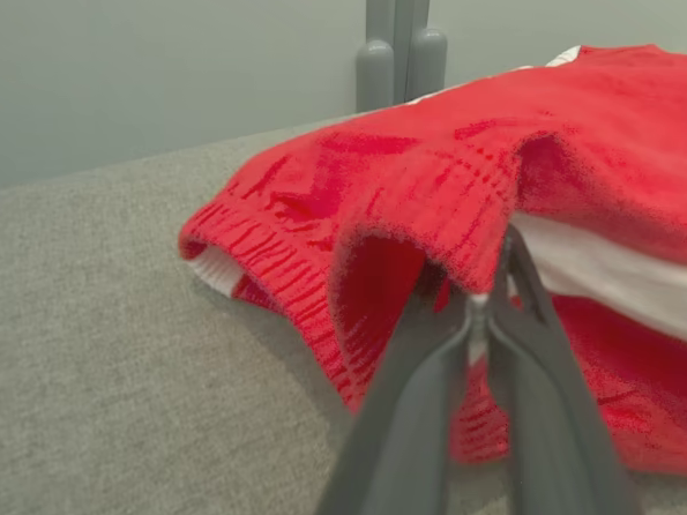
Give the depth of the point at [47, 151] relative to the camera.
It's roughly 20.6 inches from the lens.

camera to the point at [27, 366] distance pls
About 7.1 inches.

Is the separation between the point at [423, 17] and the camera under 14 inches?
no

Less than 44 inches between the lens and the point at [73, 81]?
yes

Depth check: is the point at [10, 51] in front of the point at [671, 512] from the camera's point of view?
no

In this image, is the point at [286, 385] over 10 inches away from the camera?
no

